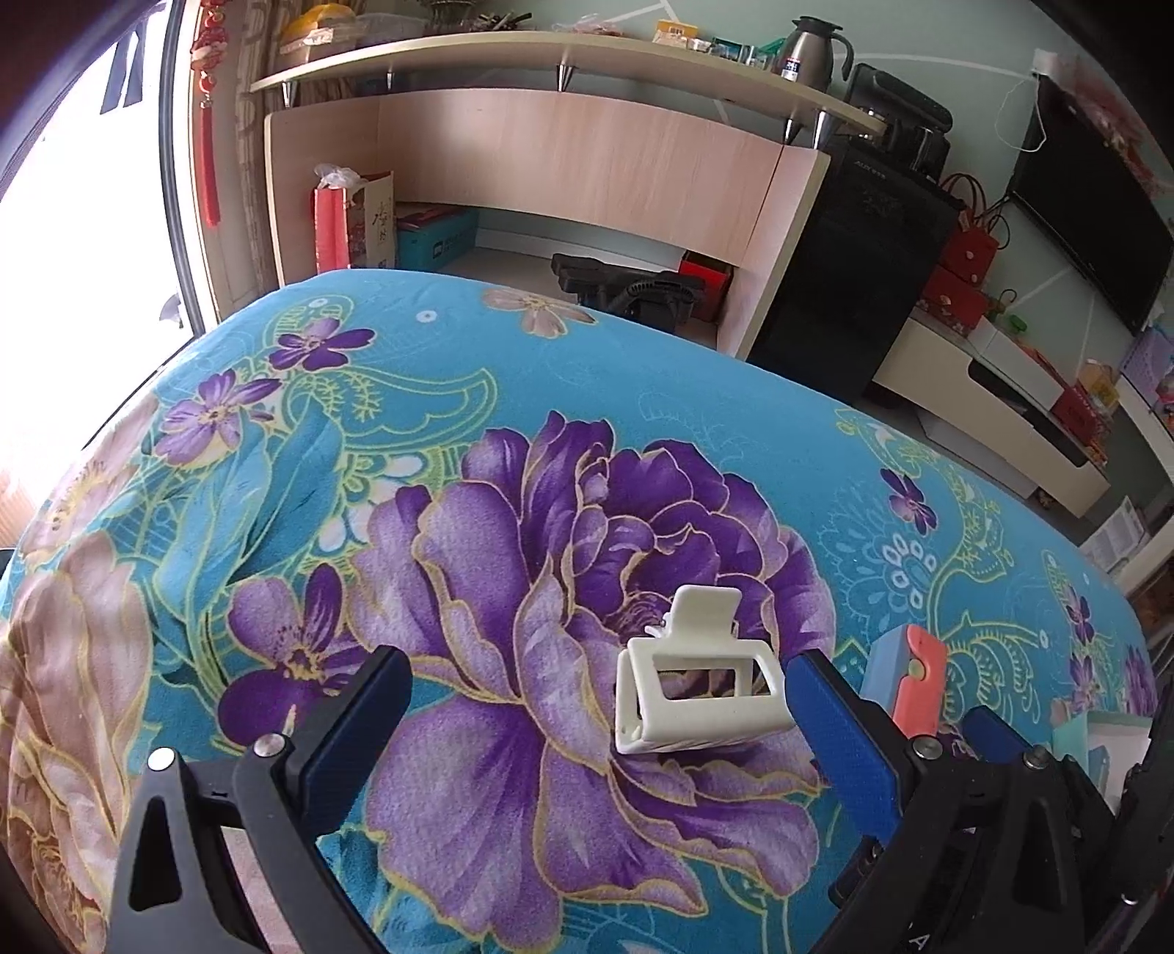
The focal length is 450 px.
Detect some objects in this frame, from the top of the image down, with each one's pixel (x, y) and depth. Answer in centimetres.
1. black appliance: [876, 230]; 73.4 cm
2. teal box: [429, 247]; 110.8 cm
3. black appliance: [663, 301]; 87.2 cm
4. white plastic hair clip: [698, 631]; 13.8 cm
5. red and blue box: [905, 672]; 13.8 cm

